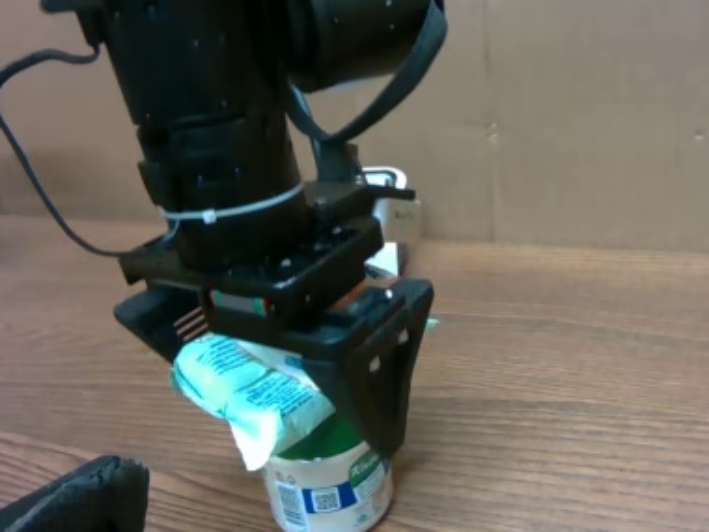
Does the green lid at pixel x=334, y=439 lie within 50 cm of the gripper's fingertips in a direct line? Answer yes or no.
=> yes
Tell me if the can at pixel x=331, y=488 is on the right or left side of the gripper as shown in the photo.
=> left
